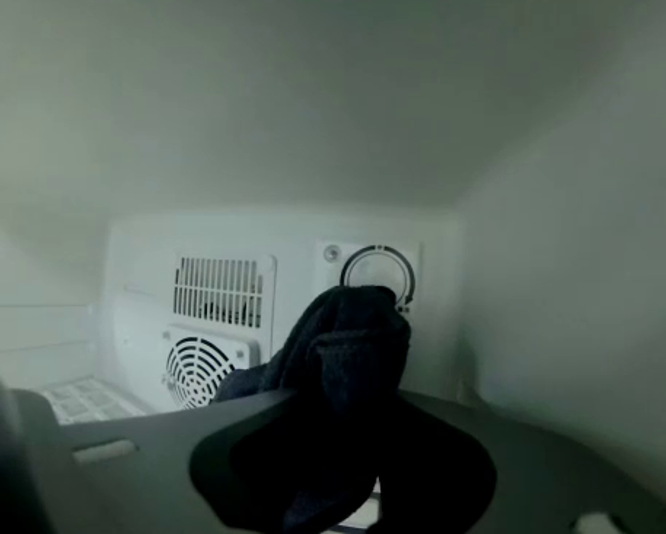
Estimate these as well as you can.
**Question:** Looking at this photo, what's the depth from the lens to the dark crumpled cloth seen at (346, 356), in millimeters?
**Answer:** That's 78mm.

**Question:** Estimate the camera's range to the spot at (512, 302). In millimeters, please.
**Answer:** Somewhere near 66mm.

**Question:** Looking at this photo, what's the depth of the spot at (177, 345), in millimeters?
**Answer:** It's about 151mm away.

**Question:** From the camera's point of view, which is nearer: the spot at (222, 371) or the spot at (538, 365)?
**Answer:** The spot at (538, 365) is closer to the camera.

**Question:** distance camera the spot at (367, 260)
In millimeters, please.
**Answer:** I'd say 132mm.

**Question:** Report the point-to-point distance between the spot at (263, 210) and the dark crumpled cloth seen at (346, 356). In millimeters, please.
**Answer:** Estimated: 113mm.

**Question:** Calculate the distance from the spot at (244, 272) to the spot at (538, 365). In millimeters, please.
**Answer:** Somewhere around 164mm.

